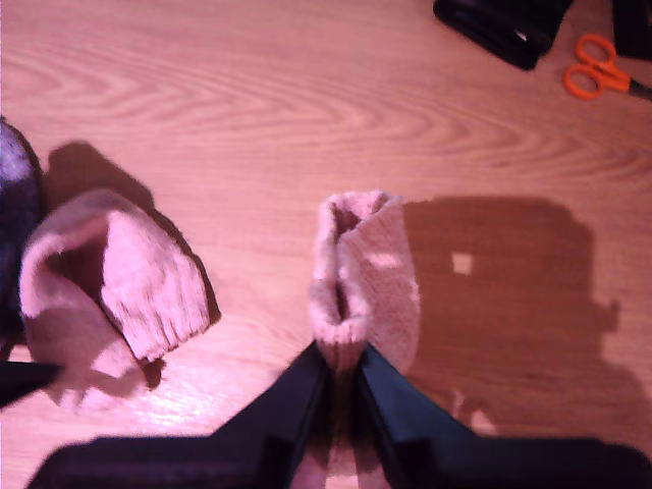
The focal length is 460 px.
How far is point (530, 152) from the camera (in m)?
0.348
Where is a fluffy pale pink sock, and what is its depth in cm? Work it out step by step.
Pixel: (114, 295)
Edges: (31, 236), (152, 359)
Size in the image = sqrt((152 - 31)^2 + (359 - 236)^2) = 173 px
Physical size ≈ 10.1 cm
Depth = focal length * physical size / size in the image = 460 * 10.1 / 173 = 26.9 cm
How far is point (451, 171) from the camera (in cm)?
34.2
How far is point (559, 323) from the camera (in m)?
0.326
